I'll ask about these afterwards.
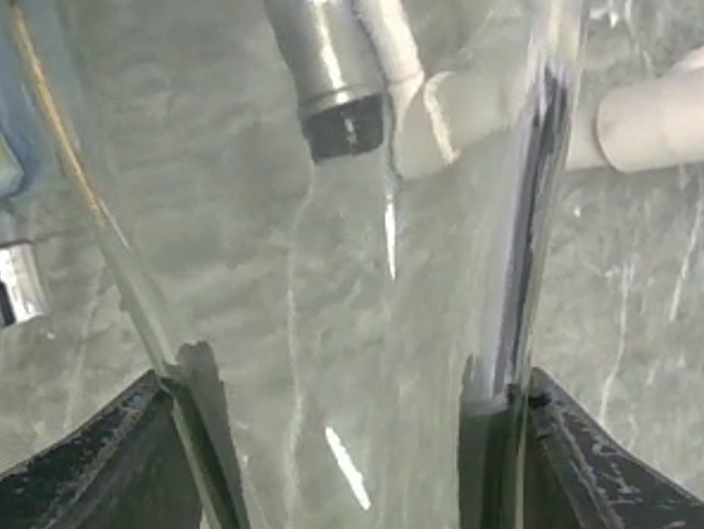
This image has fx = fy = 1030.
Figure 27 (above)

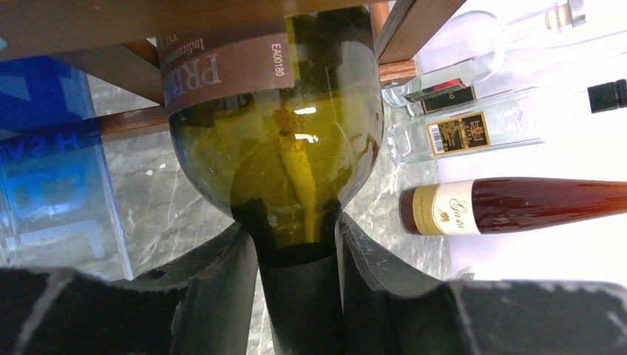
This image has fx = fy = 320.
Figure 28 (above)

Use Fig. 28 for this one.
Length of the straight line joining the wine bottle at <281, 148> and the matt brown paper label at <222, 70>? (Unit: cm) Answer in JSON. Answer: {"result_cm": 2.8}
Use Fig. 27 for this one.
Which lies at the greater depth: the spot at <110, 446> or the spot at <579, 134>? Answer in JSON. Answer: {"result": "spot at <579, 134>"}
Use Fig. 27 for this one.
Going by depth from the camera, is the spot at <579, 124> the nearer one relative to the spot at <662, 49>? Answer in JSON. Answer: {"result": true}
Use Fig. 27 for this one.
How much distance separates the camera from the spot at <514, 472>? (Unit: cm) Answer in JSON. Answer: {"result_cm": 12.5}
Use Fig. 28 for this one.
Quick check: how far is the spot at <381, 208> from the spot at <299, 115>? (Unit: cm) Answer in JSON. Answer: {"result_cm": 36.3}
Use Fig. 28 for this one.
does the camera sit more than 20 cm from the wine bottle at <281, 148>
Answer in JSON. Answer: {"result": false}
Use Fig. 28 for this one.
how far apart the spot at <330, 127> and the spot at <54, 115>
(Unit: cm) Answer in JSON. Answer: {"result_cm": 11.8}
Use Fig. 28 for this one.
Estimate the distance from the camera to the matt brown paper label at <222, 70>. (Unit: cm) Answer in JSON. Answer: {"result_cm": 9.0}
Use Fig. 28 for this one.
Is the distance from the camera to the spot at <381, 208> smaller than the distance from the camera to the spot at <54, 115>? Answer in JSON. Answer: {"result": false}
